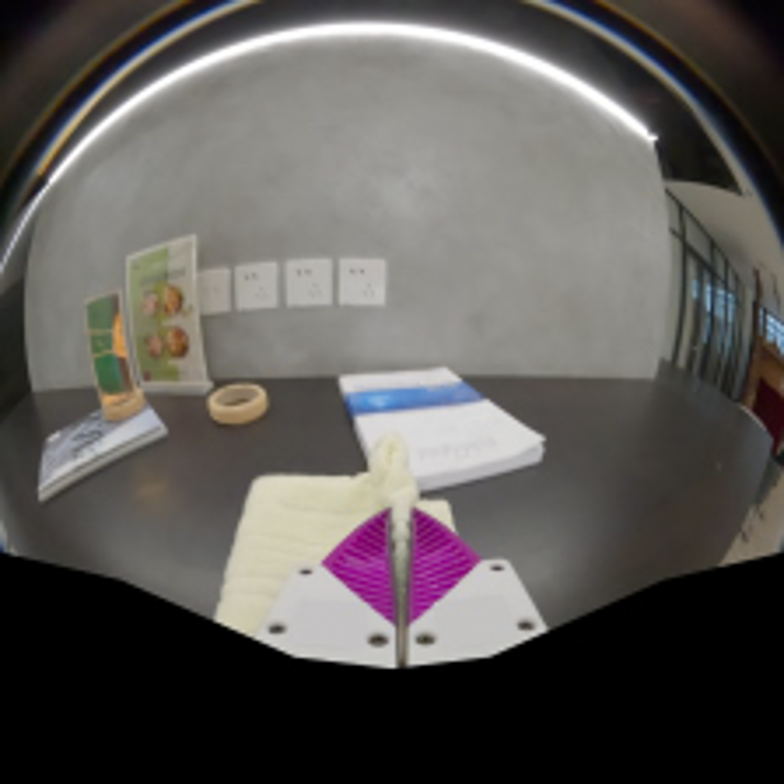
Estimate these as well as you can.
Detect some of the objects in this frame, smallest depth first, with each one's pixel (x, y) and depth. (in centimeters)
white paper stack: [453, 435], 37.8 cm
beige tape roll: [236, 404], 46.9 cm
white wall socket: [211, 285], 49.9 cm
white wall socket: [257, 285], 51.5 cm
white wall socket: [309, 281], 52.7 cm
white wall socket: [362, 281], 54.2 cm

